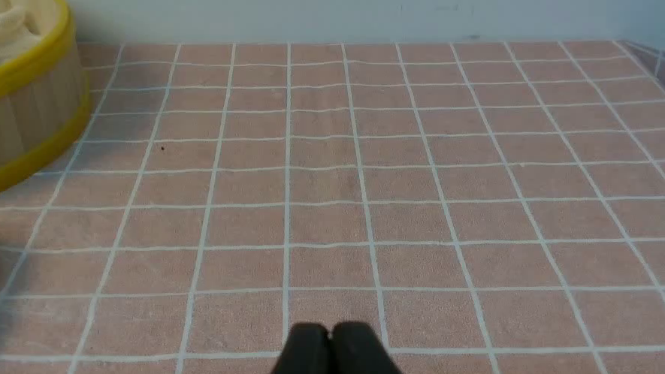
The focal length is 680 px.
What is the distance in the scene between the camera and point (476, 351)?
31.6 cm

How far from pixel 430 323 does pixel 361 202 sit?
0.10 meters

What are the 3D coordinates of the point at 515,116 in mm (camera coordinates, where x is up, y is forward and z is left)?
(51, 499, -131)

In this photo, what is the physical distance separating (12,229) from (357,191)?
0.20 m

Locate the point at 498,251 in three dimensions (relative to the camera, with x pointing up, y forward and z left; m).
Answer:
(-0.035, 0.374, -0.089)

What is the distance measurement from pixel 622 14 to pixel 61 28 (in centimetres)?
46.0

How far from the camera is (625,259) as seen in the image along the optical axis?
373 millimetres

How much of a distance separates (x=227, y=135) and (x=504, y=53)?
261 millimetres

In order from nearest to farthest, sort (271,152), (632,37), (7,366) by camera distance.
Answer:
(7,366)
(271,152)
(632,37)

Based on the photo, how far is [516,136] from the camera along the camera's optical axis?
0.48 meters

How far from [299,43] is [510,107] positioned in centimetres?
19.6

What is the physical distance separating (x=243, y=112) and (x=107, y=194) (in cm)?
12.8

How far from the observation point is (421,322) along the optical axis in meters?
0.33

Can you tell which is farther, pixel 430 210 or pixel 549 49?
pixel 549 49

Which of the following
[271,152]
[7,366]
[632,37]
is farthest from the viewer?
[632,37]

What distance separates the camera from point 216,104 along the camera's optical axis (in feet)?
1.66

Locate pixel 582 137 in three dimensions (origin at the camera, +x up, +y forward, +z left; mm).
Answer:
(34, 478, -171)

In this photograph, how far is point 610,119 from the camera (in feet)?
1.64

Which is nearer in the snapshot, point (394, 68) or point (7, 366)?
point (7, 366)

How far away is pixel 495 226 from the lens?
39.3cm

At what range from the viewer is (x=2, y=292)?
335mm

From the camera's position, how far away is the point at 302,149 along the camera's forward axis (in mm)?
455

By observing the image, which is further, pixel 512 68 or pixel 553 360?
pixel 512 68
